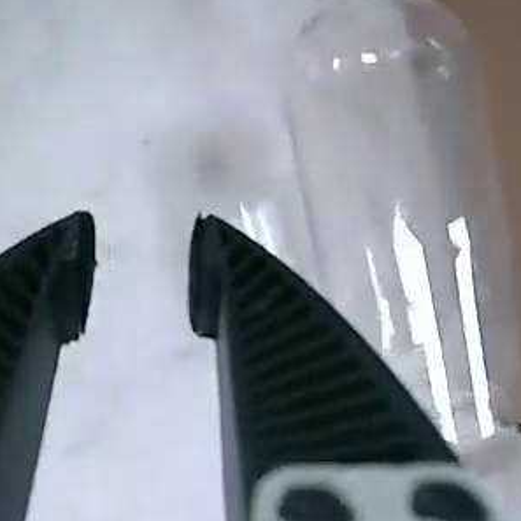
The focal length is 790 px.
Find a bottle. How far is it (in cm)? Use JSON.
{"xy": [385, 107], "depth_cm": 20.5}
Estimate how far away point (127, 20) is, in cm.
18.3
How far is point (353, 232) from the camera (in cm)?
20.5
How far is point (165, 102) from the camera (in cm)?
18.7
